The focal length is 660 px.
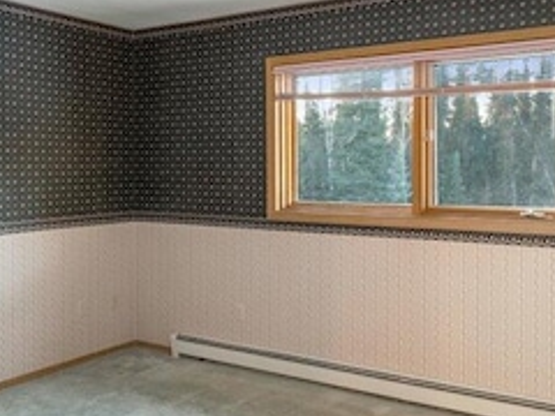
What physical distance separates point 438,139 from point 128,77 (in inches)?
95.6

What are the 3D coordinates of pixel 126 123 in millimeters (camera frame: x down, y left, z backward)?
(-640, 1139, -4996)

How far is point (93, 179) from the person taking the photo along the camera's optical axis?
4765mm

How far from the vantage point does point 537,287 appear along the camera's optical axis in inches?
136

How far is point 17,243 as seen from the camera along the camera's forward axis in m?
4.27

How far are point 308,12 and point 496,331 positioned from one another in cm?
222

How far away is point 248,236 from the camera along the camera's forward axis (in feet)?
14.8

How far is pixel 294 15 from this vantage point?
423 cm

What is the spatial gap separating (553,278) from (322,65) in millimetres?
1880

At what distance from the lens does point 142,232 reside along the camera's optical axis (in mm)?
5060

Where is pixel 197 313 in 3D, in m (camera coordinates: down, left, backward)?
(0.75, 0.57, -4.78)

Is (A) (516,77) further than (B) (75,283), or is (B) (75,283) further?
(B) (75,283)

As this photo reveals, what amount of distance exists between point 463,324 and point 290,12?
2203mm

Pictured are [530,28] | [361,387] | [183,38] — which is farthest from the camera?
[183,38]

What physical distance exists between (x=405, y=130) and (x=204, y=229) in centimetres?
162

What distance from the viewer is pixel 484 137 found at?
3.70m

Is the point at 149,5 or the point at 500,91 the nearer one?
the point at 500,91

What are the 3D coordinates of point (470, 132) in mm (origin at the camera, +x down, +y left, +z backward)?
(-431, -1101, -3754)

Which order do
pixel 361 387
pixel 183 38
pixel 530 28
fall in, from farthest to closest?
pixel 183 38
pixel 361 387
pixel 530 28

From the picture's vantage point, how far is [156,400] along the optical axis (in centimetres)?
389

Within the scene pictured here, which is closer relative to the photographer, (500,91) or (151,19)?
(500,91)

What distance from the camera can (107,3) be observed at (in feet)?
13.7

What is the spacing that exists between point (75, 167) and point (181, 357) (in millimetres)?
1526
